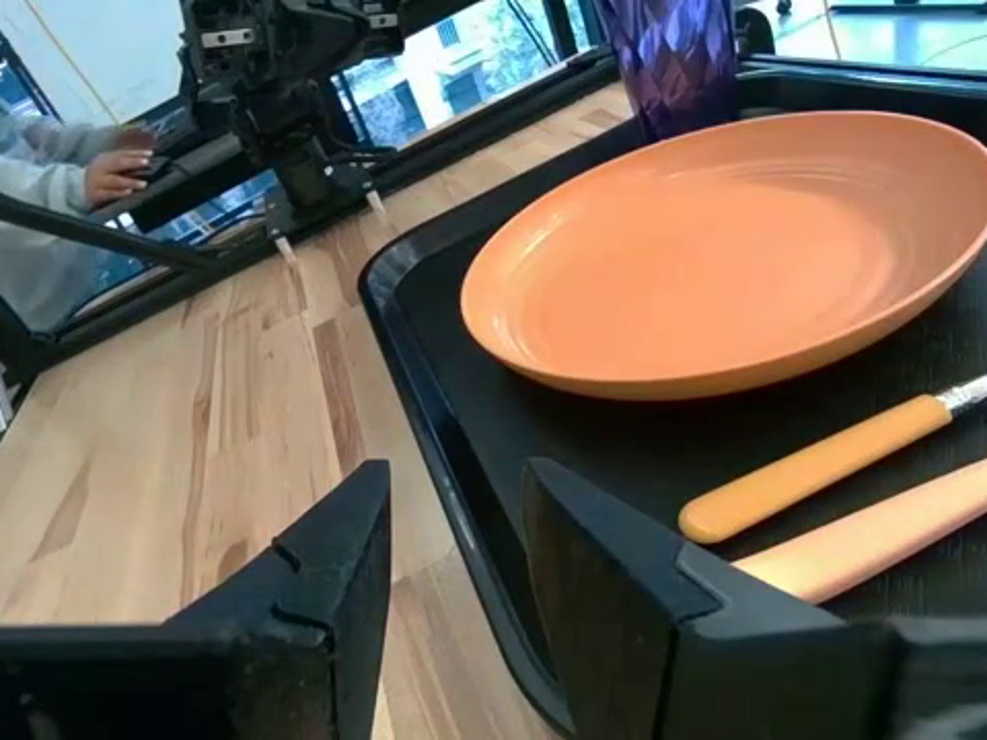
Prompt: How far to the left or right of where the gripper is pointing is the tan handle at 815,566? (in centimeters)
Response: Best guess: 11.5 centimeters right.

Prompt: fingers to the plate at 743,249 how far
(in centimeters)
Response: About 31.6 centimeters.

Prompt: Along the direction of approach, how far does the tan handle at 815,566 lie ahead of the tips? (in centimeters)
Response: 7.2 centimeters more.

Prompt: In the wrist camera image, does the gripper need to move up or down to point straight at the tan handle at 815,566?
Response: Head down to aim at the tan handle at 815,566.

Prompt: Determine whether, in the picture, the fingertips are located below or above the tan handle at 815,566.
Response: In the picture, the fingertips are above the tan handle at 815,566.

